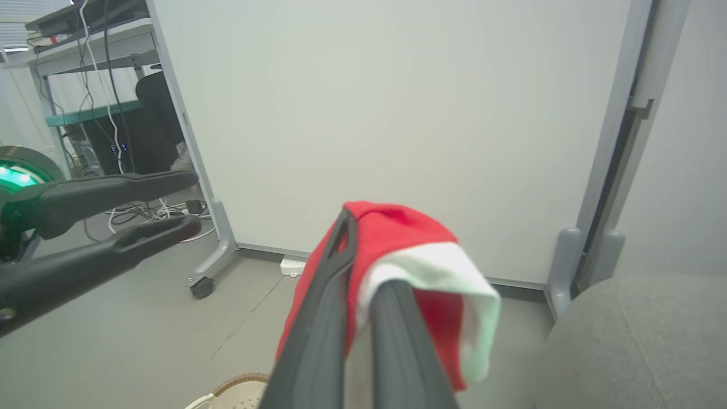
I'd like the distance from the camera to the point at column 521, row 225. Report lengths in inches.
24 inches
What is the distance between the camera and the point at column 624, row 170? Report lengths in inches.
20 inches
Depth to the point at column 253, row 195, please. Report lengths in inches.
33 inches
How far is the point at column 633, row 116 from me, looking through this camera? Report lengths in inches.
18 inches
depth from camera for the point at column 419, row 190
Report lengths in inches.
26 inches
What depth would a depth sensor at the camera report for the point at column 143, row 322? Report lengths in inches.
30 inches
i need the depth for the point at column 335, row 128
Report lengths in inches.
26 inches
